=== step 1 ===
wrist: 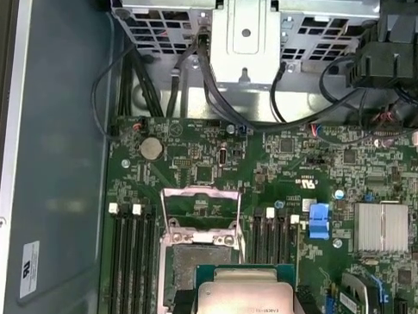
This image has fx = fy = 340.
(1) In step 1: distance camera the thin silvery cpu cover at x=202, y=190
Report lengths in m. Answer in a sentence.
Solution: From the lens, the thin silvery cpu cover at x=202, y=190 is about 0.305 meters away.
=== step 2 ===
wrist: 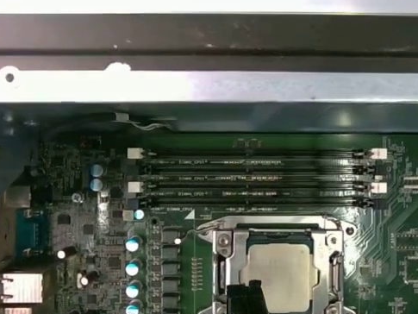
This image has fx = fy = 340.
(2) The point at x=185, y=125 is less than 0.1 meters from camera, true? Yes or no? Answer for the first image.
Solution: No
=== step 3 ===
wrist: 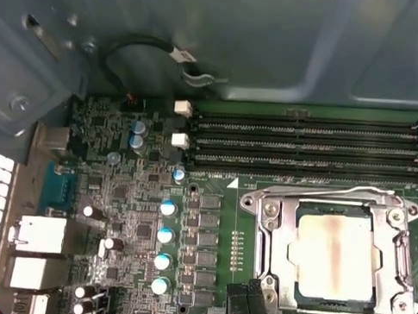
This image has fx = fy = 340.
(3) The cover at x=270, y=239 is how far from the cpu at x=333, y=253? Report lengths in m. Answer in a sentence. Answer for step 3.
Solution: Between the cpu at x=333, y=253 and the cover at x=270, y=239, the distance is 0.034 meters.
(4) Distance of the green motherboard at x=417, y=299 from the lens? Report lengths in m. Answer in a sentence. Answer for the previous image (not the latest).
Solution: Seen from the camera, the green motherboard at x=417, y=299 lies at a depth of 0.213 meters.
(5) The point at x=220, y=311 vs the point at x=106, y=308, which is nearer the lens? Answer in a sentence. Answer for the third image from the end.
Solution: Depth-wise, of the point at x=220, y=311 and the point at x=106, y=308, the nearer is the point at x=220, y=311.
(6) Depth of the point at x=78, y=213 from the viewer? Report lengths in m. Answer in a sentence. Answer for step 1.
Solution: The point at x=78, y=213 appears at a camera distance of 0.262 meters.
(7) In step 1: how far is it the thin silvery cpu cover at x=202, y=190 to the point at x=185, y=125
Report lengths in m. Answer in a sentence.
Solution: The point at x=185, y=125 lies at a distance from the thin silvery cpu cover at x=202, y=190 of about 0.062 meters.
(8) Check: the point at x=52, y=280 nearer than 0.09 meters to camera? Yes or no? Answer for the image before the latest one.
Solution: No
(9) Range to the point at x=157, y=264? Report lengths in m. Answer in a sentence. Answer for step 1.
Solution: The z-distance from the camera to the point at x=157, y=264 is 0.305 meters.
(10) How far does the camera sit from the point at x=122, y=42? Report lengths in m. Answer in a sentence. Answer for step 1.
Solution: Looking through the camera, the point at x=122, y=42 is about 0.336 meters away.
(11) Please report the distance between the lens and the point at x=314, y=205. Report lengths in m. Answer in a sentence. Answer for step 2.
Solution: The range from the camera to the point at x=314, y=205 is 0.216 meters.
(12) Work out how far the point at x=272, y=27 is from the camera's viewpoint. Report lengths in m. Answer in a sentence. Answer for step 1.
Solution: The distance from the camera to the point at x=272, y=27 is 0.239 meters.
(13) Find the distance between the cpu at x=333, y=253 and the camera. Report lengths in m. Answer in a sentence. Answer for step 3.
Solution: The cpu at x=333, y=253 lies at roughly 0.177 meters from the camera.
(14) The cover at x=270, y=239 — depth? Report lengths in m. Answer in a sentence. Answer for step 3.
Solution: The z-distance from the camera to the cover at x=270, y=239 is 0.184 meters.
